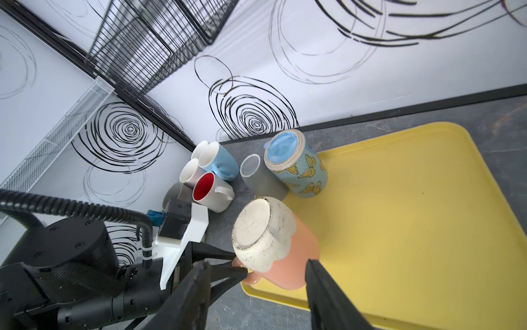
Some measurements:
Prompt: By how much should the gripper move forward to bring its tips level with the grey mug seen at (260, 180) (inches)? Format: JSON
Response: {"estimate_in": 10.0}

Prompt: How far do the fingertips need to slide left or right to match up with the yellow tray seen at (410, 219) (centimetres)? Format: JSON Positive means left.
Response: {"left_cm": -22.1}

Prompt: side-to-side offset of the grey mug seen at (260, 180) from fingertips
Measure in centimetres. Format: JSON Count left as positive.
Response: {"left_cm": -1.0}

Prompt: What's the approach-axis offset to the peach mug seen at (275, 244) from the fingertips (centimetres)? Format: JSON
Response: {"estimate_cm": 8.7}

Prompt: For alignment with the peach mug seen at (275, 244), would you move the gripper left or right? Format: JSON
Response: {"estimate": "right"}

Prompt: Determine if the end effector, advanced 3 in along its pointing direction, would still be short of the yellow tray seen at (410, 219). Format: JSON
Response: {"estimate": true}

